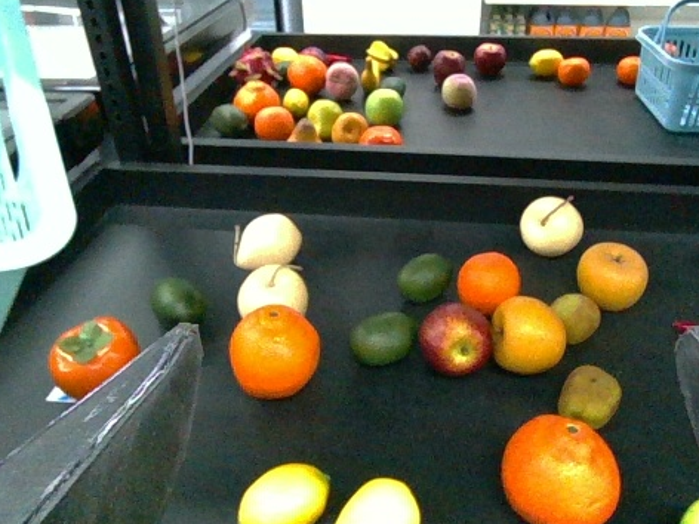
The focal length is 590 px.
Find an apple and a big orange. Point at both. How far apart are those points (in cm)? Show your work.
Apple: pixel (453, 329), depth ≈ 65.0 cm
Big orange: pixel (559, 465), depth ≈ 48.7 cm
Offset across the image ≈ 10.7 cm
Depth offset = 65.0 - 48.7 = 16.3 cm
Distance = √(offset across the image² + depth offset²) = √(10.7² + 16.3²) = 19.5 cm
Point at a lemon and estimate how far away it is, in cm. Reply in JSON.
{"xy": [286, 499], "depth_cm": 50.4}
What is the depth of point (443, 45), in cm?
170.1
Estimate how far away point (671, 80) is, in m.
1.219
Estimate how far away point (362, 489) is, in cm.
50.8
